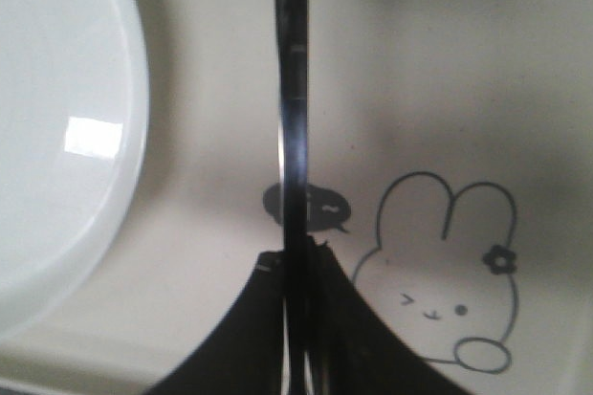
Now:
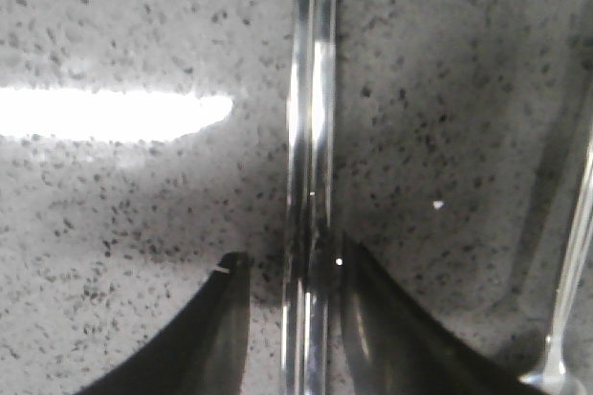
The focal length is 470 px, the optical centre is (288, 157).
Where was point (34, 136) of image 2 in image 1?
out of view
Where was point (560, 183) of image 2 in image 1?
out of view
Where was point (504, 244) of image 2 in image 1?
out of view
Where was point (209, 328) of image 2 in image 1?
on the gripper
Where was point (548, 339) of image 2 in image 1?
out of view
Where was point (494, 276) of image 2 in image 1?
out of view
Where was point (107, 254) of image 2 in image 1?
out of view
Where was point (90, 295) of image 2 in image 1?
out of view
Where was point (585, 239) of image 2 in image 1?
out of view
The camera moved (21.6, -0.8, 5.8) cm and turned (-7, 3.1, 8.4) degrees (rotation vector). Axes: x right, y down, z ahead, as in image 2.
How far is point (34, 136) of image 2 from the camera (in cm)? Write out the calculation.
Same point in image 1: out of view, so can't triangulate
Depth ≈ 11.9 cm
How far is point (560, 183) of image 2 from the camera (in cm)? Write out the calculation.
Same point in image 1: out of view, so can't triangulate
Depth ≈ 12.6 cm
